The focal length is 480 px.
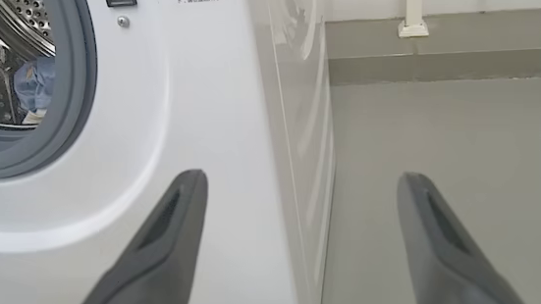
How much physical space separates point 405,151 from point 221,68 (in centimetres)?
60.2

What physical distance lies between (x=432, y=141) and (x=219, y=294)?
1.786ft

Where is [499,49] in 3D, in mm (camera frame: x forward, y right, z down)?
(967, 479, -213)

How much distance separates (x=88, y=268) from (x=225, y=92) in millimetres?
260

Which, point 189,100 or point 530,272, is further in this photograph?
point 530,272

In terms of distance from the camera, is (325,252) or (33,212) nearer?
(33,212)

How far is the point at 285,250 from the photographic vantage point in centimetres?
42.9

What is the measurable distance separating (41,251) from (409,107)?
2.406 ft

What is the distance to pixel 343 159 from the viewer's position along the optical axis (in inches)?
34.51

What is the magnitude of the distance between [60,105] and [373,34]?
34.13 inches

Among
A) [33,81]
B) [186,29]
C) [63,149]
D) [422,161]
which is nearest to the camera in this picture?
[186,29]

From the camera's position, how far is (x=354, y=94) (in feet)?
3.457

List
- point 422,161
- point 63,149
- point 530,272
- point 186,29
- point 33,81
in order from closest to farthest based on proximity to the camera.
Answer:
point 186,29
point 63,149
point 33,81
point 530,272
point 422,161

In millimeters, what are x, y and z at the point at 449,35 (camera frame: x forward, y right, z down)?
(1051, 406, -262)

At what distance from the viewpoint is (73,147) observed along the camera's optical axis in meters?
0.424

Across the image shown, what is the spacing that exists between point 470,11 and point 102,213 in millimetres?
998

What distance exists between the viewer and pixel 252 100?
342 mm

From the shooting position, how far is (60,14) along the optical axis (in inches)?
13.40

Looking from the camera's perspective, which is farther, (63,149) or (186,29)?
(63,149)

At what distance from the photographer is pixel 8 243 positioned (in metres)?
0.496

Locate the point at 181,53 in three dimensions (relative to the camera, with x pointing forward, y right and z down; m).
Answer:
(0.328, -0.061, -0.068)

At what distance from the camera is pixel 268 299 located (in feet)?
1.548

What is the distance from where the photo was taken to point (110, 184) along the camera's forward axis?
435 millimetres
